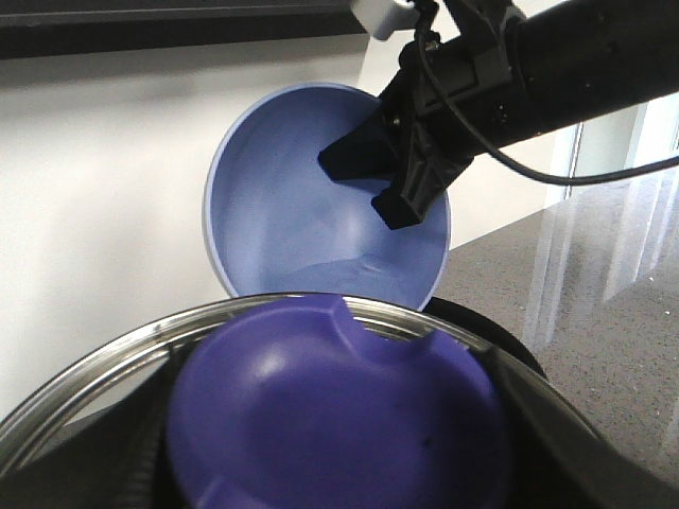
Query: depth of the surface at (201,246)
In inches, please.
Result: 18.9 inches.
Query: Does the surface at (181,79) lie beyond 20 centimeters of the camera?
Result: Yes.
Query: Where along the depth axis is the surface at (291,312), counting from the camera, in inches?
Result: 3.9 inches.
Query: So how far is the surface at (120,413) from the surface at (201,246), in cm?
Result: 41.3 centimeters.
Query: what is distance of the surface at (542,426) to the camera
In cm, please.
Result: 7.7 centimeters.
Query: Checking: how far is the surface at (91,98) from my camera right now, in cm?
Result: 38.0 centimeters.
